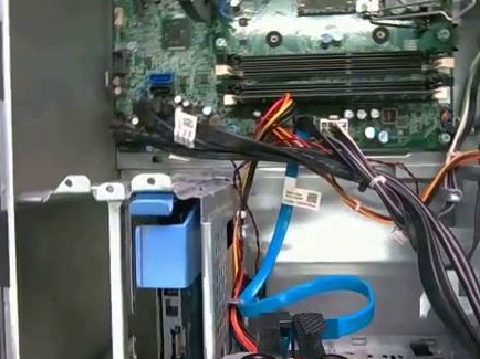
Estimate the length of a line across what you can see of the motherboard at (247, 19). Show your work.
Physical size ≈ 24.2 cm
Edge pixels: (114, 16), (454, 25)
Size in pixels = sqrt((454 - 114)^2 + (25 - 16)^2) = 340 px
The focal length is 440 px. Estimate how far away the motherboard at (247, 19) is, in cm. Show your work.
Distance = focal length * physical size / size in pixels = 440 * 24.2 / 340 = 31.3 cm
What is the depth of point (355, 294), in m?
0.330
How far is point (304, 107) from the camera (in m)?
0.304
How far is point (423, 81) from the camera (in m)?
0.296
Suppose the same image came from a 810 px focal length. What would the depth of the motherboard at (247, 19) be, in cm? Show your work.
Distance = focal length * physical size / size in pixels = 810 * 24.2 / 340 = 57.7 cm
